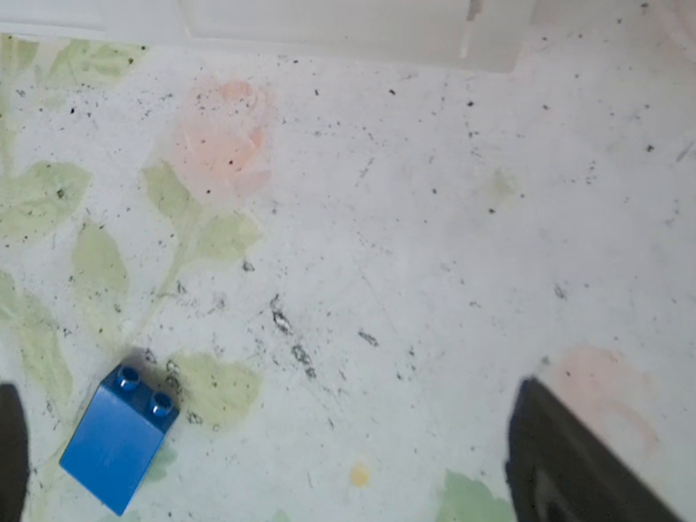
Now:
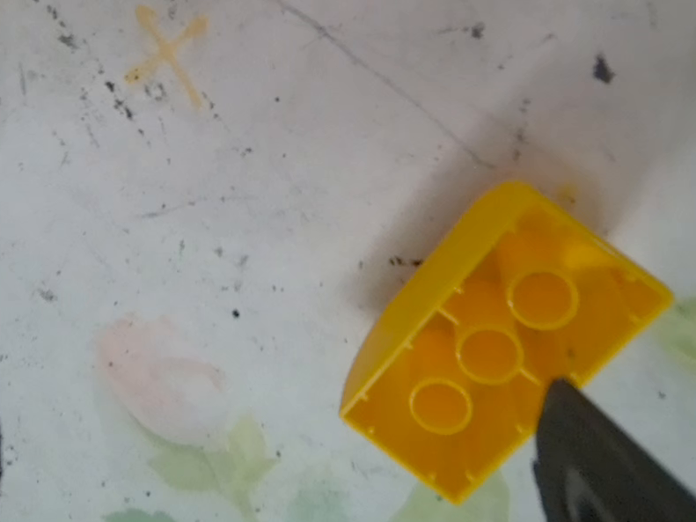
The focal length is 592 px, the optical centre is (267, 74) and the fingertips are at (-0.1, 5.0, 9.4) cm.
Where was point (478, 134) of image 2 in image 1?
out of view
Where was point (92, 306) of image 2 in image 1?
[592, 326]
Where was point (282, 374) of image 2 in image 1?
out of view
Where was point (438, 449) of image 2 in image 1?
out of view
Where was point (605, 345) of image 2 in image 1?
out of view
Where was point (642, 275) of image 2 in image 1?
out of view
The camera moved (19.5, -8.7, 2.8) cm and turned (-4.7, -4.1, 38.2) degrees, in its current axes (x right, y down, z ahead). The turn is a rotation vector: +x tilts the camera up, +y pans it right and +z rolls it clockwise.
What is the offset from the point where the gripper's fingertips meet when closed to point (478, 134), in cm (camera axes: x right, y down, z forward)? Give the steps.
Same point in image 1: out of view, so can't triangulate
Estimated depth: about 13.1 cm
Right of the camera = (x - centre x) * depth / focal length = (478 - 267) * 13.1 / 592 = 4.7 cm
Down from the camera = (y - centre y) * depth / focal length = (134 - 74) * 13.1 / 592 = 1.3 cm
Offset = (right, down, depth) - fingertips = (4.7, 1.3, 13.1) - (-0.1, 5.0, 9.4) = (4.8, -3.7, 3.7) cm
If I closed now, would that point be between the fingertips? no
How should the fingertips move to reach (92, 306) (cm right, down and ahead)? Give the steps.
Same point in image 1: (592, 326)
Lens distortion: small
Corrected for the turn = (592, 326) rotated by (4.7, 4.1, -38.2) degrees = (717, 11)
Disparity in x = 717 - 92 = 625 px
Pixels from centre = 717 - 267 = 450 px
Depth = (focal length * move right - pixels from centre * move ahead) / disparity = (592 * 19.5 - 450 * 2.8) / 625 = (11544 - 1260) / 625 = 10284 / 625 = 16.5 cm
Right of the camera: about -4.9 cm
Down from the camera: about 6.1 cm
Offset = (right, down, depth) - fingertips = (-4.9, 6.1, 16.5) - (-0.1, 5.0, 9.4) = (-4.8, 1.1, 7.1) cm
If I closed now, would that point be between the fingertips? no
